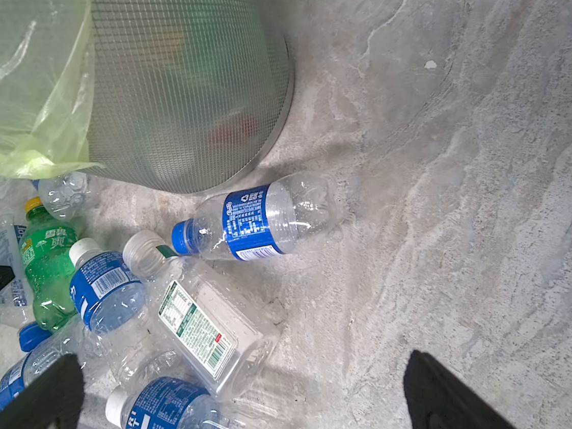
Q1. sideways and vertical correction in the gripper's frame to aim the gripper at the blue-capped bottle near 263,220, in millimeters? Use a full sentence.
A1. Aligning the claw with the blue-capped bottle near 263,220 in gripper coordinates takes 20 millimeters right and 59 millimeters down.

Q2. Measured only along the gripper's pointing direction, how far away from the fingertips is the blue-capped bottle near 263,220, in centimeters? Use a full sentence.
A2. The forward offset of the blue-capped bottle near 263,220 from the gripper's fingertips along the tool axis is 15.8 centimeters.

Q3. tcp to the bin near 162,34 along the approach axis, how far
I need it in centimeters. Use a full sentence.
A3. Measured along the approach axis, the fingertips are short of the bin near 162,34 by 13.5 centimeters.

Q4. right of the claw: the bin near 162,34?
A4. no

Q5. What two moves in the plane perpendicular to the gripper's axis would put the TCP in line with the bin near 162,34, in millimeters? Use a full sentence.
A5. The in-plane displacement from the gripper axis to the bin near 162,34 amounts to 39 millimeters left and 68 millimeters up.

